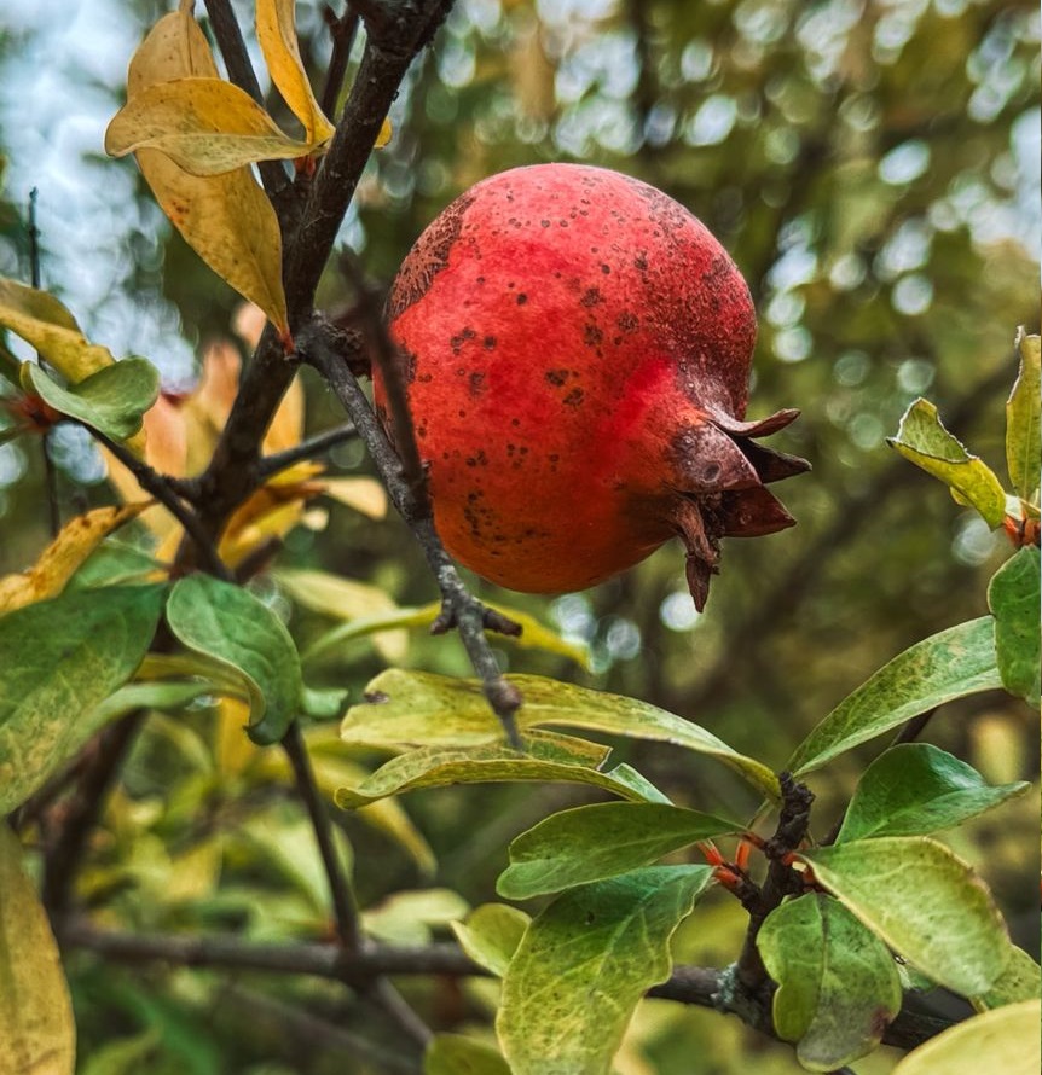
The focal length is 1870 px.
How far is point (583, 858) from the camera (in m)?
0.290
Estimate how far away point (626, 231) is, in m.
0.300
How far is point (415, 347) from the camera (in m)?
0.300
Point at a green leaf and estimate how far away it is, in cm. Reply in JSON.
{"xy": [542, 704], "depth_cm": 28.7}
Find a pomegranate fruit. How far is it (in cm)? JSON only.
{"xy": [580, 382], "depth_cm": 29.1}
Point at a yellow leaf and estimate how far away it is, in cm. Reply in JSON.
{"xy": [214, 198], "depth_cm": 31.5}
